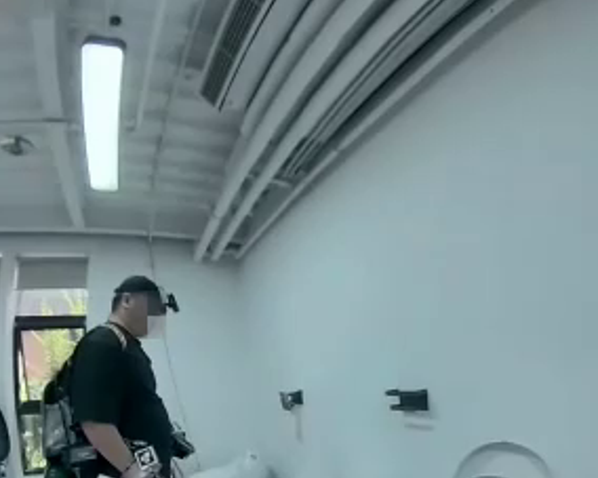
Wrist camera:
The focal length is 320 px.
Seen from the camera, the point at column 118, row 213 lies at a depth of 2785 millimetres.
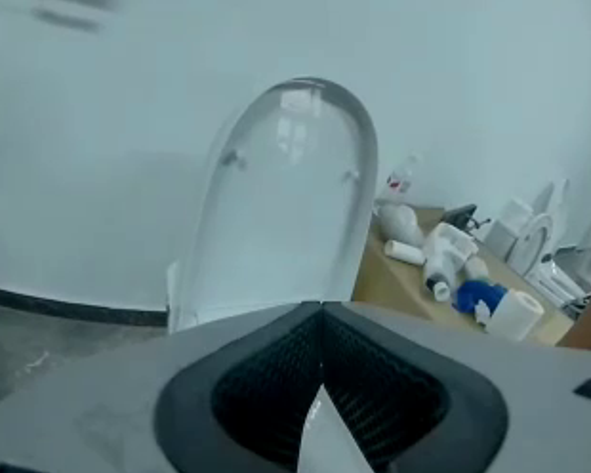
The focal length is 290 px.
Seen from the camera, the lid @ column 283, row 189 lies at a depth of 530 millimetres.
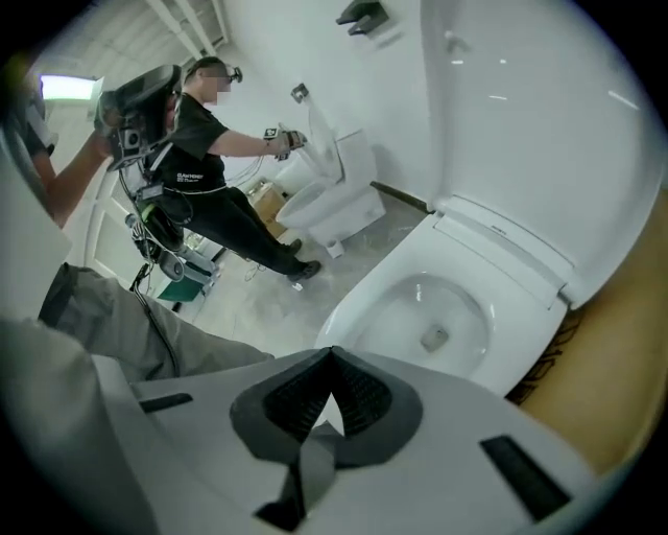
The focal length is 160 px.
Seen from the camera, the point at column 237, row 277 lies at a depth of 1688 millimetres.
